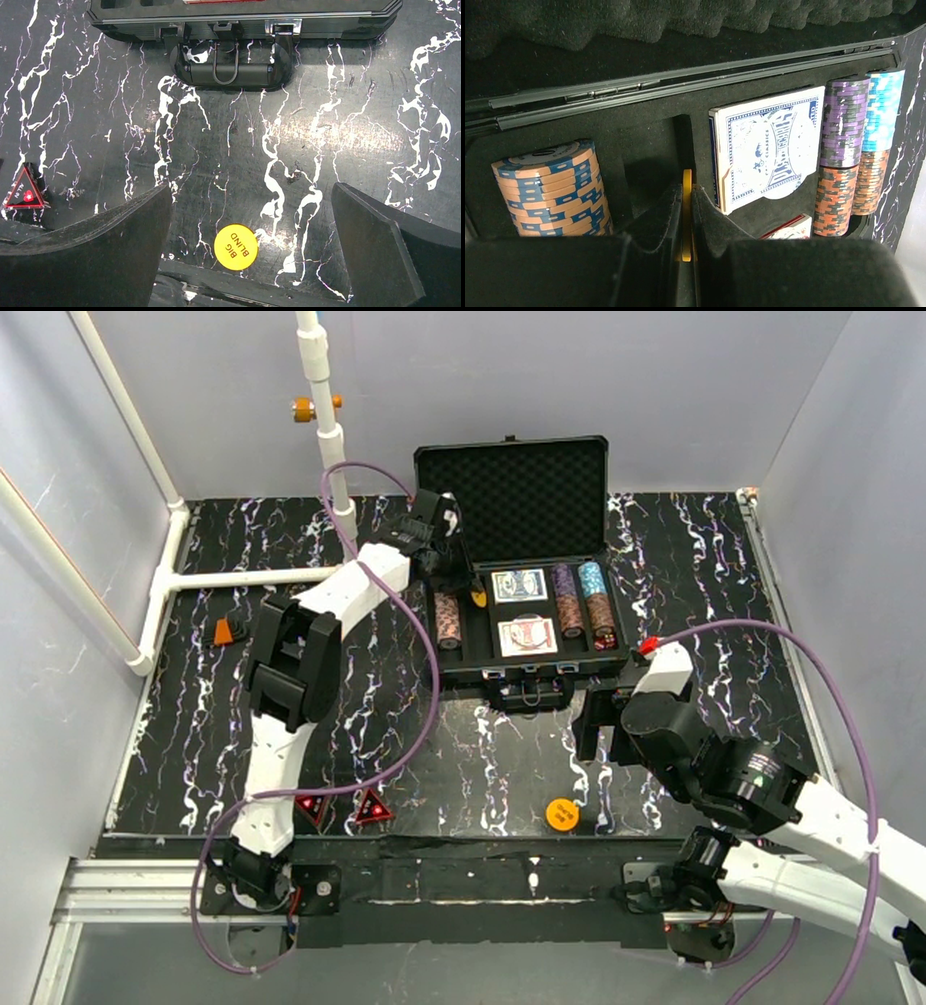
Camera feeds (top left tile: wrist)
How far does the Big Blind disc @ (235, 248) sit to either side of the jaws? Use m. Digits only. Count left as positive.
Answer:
0.020
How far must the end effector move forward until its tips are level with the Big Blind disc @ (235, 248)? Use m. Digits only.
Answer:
0.039
